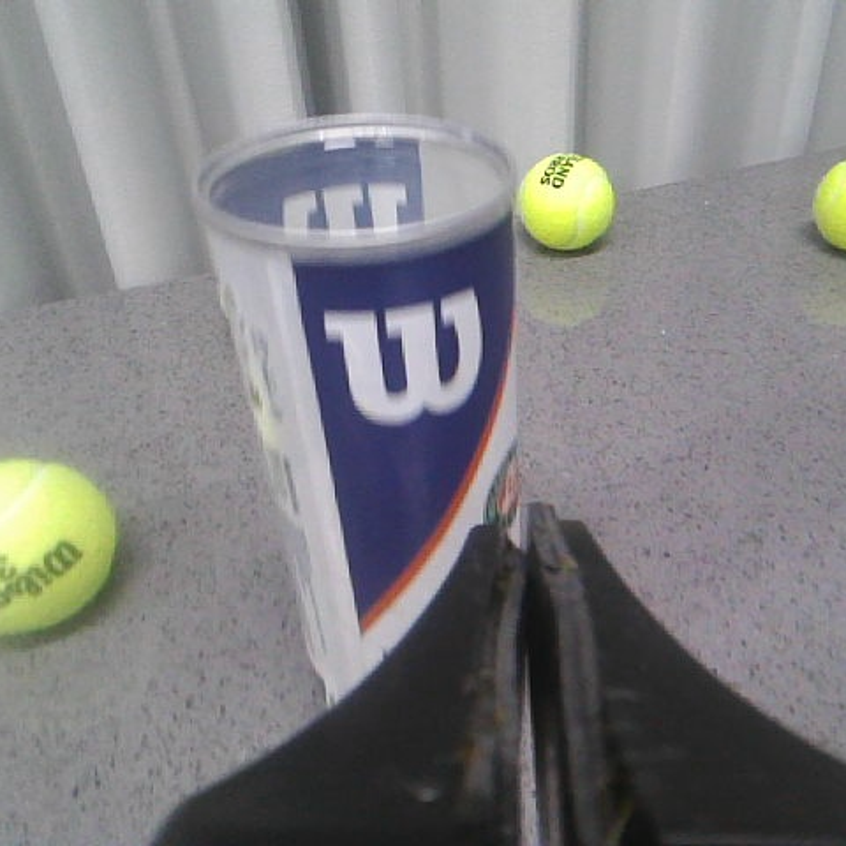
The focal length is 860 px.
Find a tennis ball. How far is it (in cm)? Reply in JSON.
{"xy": [37, 529], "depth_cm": 32.3}
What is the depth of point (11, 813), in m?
0.291
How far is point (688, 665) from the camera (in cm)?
8.1
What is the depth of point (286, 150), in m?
0.224
